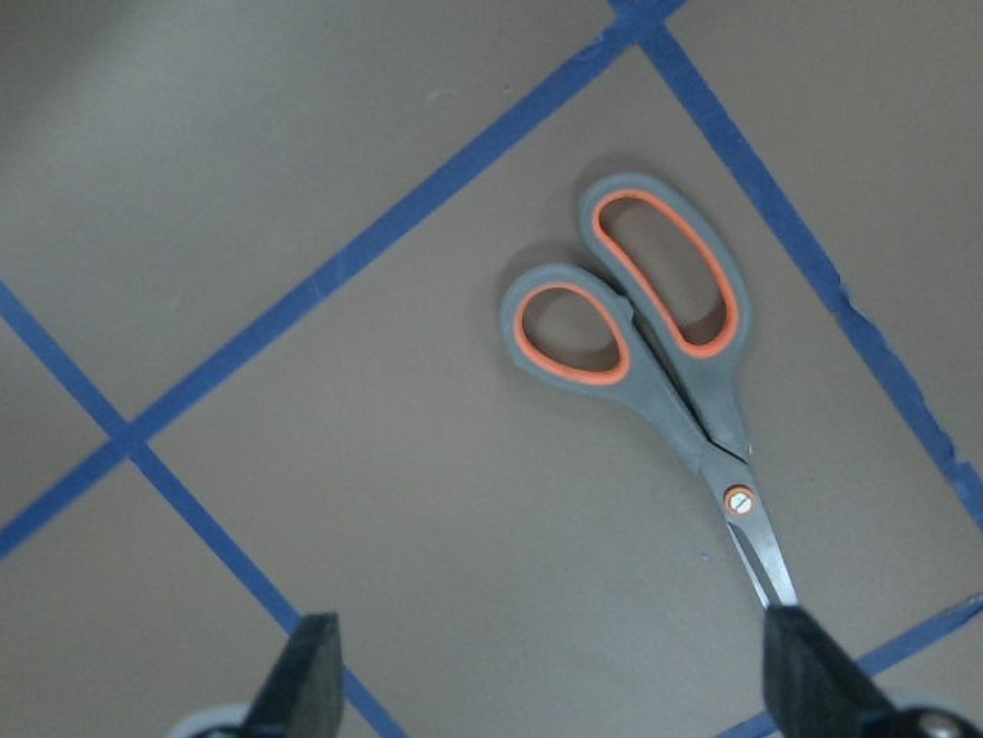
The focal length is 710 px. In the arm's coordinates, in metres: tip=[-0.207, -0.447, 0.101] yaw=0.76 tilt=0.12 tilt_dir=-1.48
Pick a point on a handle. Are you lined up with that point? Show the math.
Handle: pixel (704, 368)
Where the gripper would land: (549, 473)
Error right in the picture ≈ 0.052 m
Error up in the picture ≈ 0.042 m
Picture right, in the arm's axes = (cos(yaw), sin(yaw)) = (cos(0.76), sin(0.76)) = (0.725, 0.689)
Picture up, in the arm's axes = (-sin(yaw), cos(yaw)) = (-0.689, 0.725)
Move = error right × picture right + error up × picture up = 0.052 × (0.725, 0.689) + 0.042 × (-0.689, 0.725) = (0.009, 0.066) m
Target = tip + move = (-0.207, -0.447) + (0.009, 0.066) = (-0.198, -0.381) m
Distance to move = √(0.009² + 0.066²) = 0.067 m
Lined up (within 0.02 m)? 0.067 ≥ 0.02, so no
